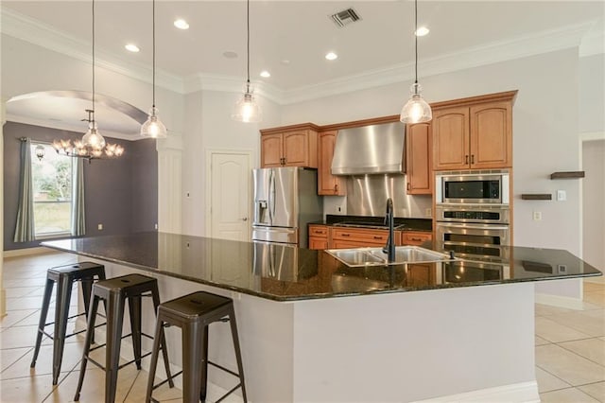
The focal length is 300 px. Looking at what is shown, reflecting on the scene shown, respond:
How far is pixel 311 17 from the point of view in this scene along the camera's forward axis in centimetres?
314

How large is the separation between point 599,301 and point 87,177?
9.77m

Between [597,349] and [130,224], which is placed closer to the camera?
[597,349]

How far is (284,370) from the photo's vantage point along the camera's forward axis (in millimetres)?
1539

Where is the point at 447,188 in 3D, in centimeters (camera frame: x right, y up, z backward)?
(177, 16, -366)

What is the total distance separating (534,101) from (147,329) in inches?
186

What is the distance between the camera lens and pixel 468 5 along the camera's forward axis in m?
2.94

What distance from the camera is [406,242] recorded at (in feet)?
12.8

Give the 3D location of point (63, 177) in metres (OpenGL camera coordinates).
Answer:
(-5.62, 0.57, -7.06)

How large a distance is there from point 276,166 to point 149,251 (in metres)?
2.95

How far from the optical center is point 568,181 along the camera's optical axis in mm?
3438

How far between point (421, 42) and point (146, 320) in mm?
4119

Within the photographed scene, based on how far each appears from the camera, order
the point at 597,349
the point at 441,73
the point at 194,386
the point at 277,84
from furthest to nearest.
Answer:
the point at 277,84, the point at 441,73, the point at 597,349, the point at 194,386

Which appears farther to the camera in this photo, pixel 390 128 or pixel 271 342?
pixel 390 128

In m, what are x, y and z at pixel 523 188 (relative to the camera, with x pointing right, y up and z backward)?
(2.67, 0.15, -3.63)

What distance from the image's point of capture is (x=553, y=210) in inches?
138

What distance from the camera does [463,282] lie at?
1.40 m

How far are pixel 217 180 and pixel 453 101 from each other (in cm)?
347

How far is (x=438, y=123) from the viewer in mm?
3725

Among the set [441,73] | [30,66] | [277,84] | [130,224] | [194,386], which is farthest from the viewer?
[130,224]

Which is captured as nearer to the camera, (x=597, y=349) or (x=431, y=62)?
(x=597, y=349)

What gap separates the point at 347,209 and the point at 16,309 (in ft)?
14.4

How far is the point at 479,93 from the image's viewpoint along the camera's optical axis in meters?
3.89
